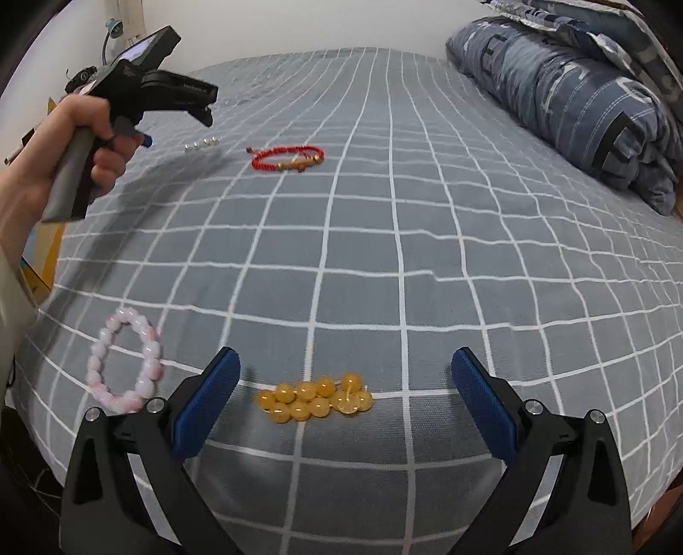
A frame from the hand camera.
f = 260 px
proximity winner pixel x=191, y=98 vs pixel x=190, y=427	Pixel x=190, y=427.
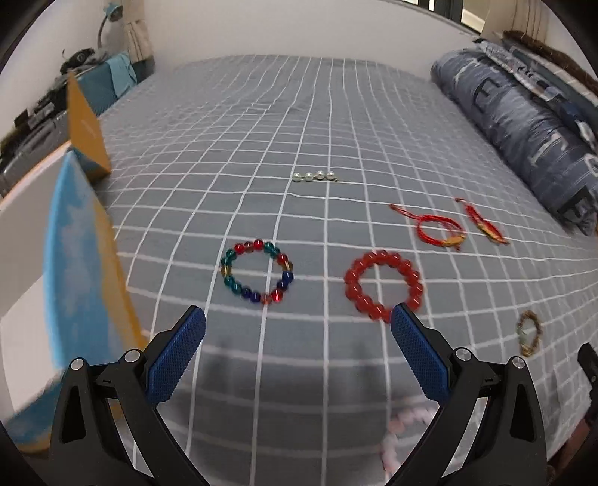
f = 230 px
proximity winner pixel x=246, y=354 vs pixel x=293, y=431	Pixel x=293, y=431.
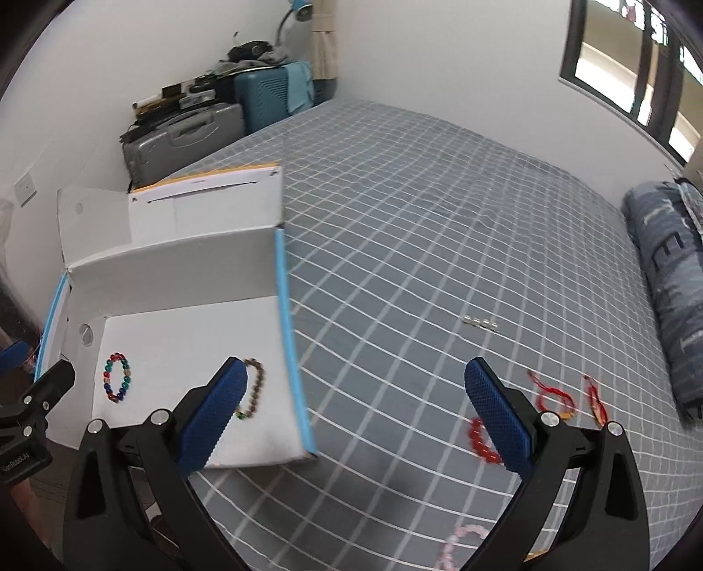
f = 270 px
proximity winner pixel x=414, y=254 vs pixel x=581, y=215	Pixel x=414, y=254.
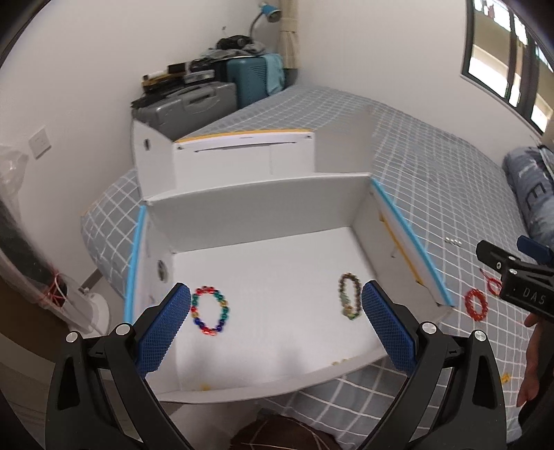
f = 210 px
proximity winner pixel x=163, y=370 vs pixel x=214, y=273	Pixel x=163, y=370.
